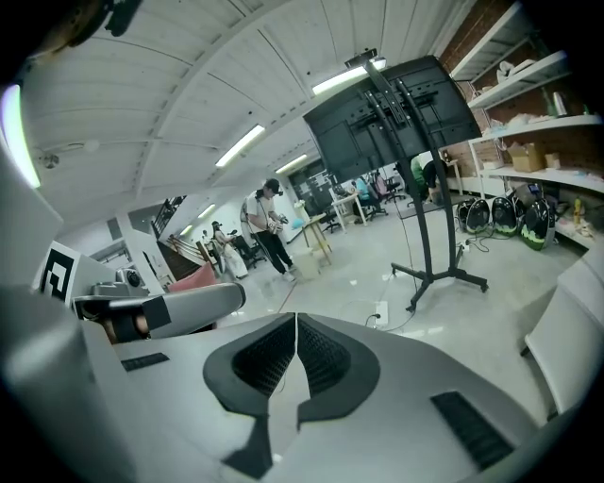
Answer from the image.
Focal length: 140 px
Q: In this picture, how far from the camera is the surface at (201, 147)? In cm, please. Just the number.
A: 213
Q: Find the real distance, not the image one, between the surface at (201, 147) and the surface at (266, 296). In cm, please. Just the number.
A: 297
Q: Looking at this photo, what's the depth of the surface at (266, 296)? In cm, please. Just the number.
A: 206
